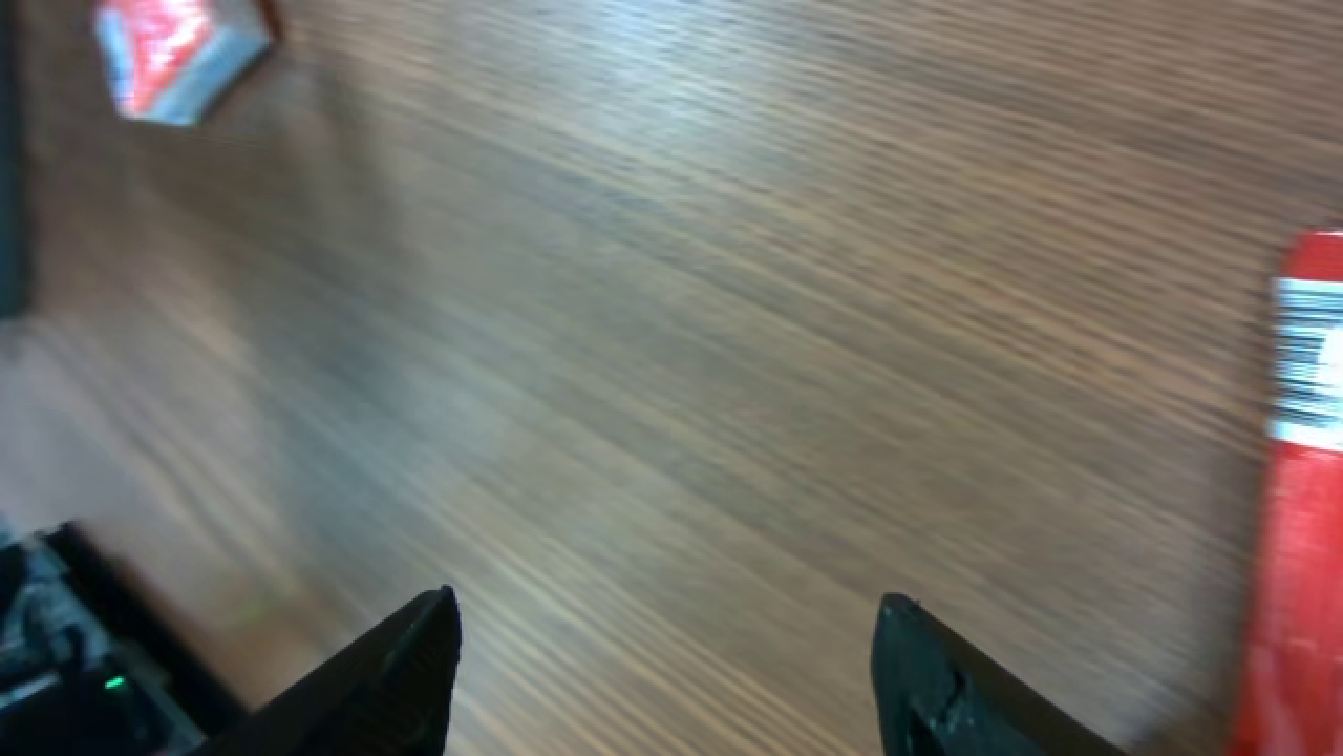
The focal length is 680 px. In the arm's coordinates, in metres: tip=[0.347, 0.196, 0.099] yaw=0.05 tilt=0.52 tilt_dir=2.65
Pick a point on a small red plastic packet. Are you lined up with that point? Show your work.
Small red plastic packet: pixel (179, 43)
Going straight down, the gripper lands at: (838, 440)
Gap right in the picture ≈ -0.250 m
Gap up in the picture ≈ 0.133 m
Picture right, in the arm's axes = (cos(yaw), sin(yaw)) = (cos(0.05), sin(0.05)) = (0.999, 0.050)
Picture up, in the arm's axes = (-sin(yaw), cos(yaw)) = (-0.050, 0.999)
Move = gap right · picture right + gap up · picture up = -0.250 · (0.999, 0.050) + 0.133 · (-0.050, 0.999) = (-0.256, 0.120) m
Goal = tip + move = (0.347, 0.196) + (-0.256, 0.120) = (0.091, 0.316) m
Length of the move = √((-0.256)² + 0.120²) = 0.283 m
Lined up (within 0.02 m)? 0.283 ≥ 0.02, so no
